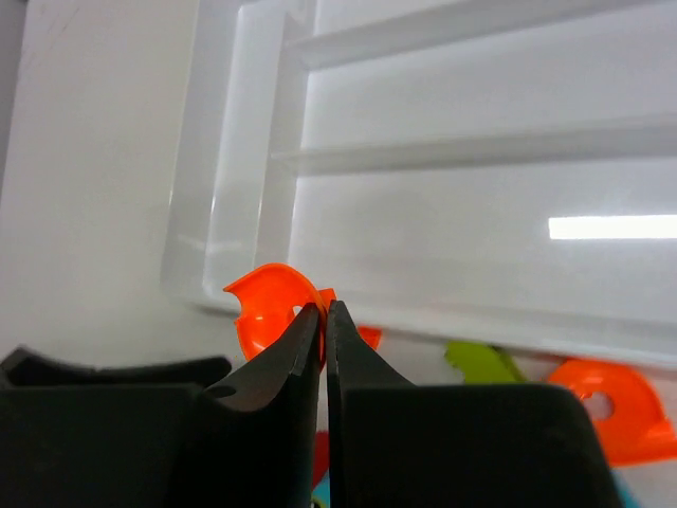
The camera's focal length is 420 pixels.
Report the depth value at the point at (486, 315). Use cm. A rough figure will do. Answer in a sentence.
The point at (486, 315) appears at a camera distance of 23 cm.
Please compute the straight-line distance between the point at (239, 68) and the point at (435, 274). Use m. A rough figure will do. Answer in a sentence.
The distance separating the point at (239, 68) and the point at (435, 274) is roughly 0.25 m.
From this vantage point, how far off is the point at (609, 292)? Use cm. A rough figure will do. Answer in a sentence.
Along the camera's viewing axis, the point at (609, 292) is 20 cm out.
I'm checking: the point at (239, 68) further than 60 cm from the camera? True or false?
false
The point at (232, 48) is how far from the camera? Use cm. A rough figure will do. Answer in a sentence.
The camera sees the point at (232, 48) at a depth of 36 cm.
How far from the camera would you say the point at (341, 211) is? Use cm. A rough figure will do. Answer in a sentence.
The depth of the point at (341, 211) is 28 cm.
